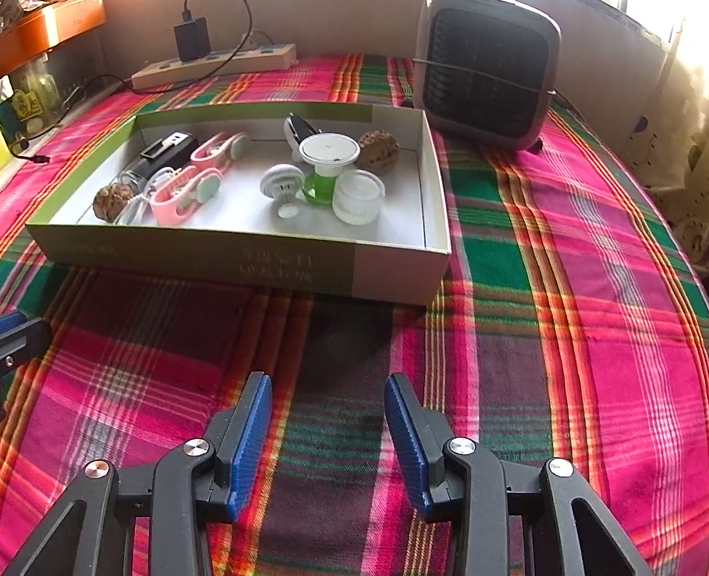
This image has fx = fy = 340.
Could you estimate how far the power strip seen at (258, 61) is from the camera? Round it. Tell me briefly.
38 centimetres, roughly.
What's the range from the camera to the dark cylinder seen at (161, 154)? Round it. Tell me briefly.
20 centimetres or so.
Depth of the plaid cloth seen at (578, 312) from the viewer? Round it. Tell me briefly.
It's about 16 centimetres away.
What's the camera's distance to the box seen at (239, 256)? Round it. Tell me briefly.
14 centimetres, roughly.
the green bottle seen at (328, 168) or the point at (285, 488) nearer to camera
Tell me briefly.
The point at (285, 488) is closest.
